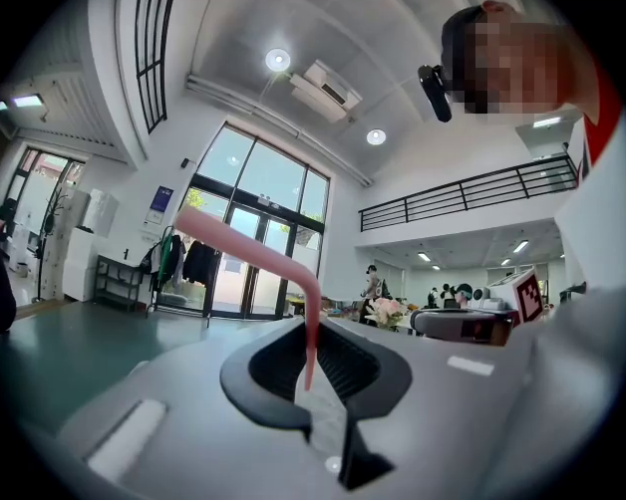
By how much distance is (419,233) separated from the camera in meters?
3.271

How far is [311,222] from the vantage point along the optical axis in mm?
4067

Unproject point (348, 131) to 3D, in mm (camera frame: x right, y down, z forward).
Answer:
(1150, -3818, 4025)

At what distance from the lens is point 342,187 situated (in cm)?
455.4

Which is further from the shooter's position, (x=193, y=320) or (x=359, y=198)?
(x=359, y=198)

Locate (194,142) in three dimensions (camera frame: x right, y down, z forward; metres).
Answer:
(-2.369, -2.133, 2.134)

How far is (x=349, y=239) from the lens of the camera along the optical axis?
455.0 cm

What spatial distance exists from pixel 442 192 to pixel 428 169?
33.46 inches

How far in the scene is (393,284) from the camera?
20.222 ft

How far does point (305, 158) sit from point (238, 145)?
73.55 inches

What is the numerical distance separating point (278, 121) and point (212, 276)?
12.626 feet

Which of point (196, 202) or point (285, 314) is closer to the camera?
point (196, 202)

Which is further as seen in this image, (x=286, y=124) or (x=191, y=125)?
(x=286, y=124)

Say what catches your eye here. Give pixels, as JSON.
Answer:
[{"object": "straw", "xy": [248, 249]}]

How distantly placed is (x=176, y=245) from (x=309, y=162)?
12.927 feet

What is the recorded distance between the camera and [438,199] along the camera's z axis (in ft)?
9.940

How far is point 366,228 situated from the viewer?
4682 millimetres

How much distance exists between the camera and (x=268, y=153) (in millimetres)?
3509
